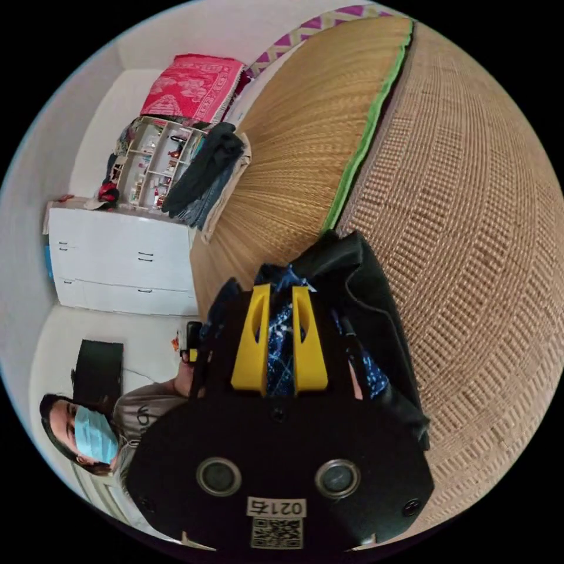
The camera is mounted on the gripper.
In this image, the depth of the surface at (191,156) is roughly 221 cm.
